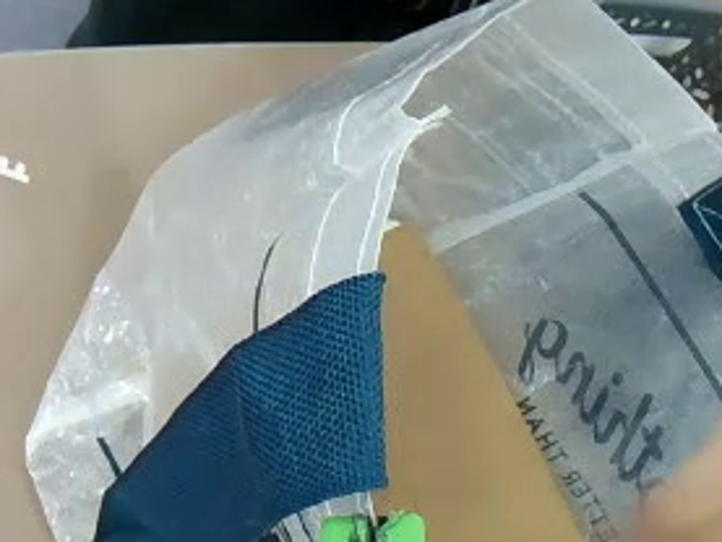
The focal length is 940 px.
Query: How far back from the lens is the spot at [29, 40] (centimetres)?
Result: about 150.4 centimeters
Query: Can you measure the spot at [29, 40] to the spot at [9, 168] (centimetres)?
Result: about 119.6 centimeters
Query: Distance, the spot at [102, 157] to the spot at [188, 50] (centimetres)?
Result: about 8.9 centimeters
